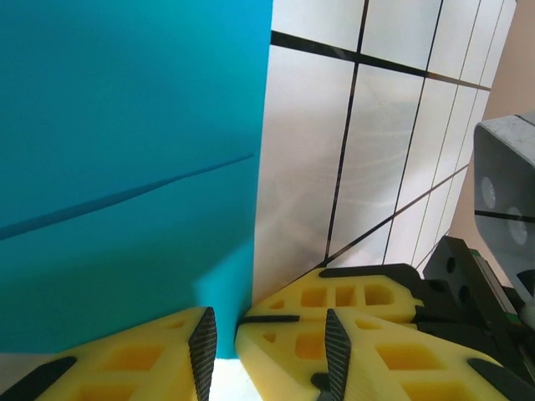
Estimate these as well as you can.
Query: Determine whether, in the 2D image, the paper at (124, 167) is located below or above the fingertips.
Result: In the 2D image, the paper at (124, 167) is above the fingertips.
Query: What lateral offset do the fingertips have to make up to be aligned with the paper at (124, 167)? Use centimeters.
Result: For the paper at (124, 167): 3 cm to the left.
